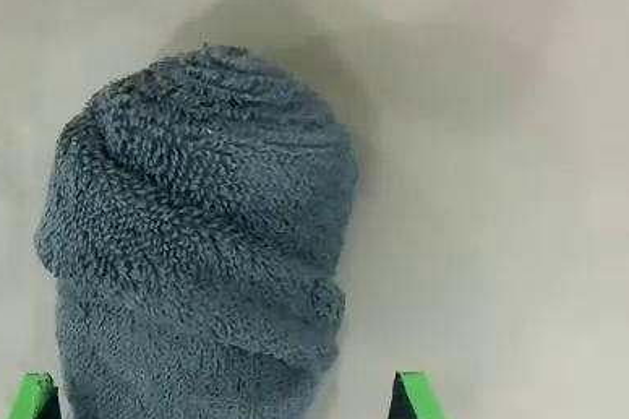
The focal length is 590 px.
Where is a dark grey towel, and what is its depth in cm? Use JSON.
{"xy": [196, 323], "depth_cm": 12.3}
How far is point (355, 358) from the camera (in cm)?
19.7
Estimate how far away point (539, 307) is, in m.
0.178
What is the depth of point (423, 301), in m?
0.184
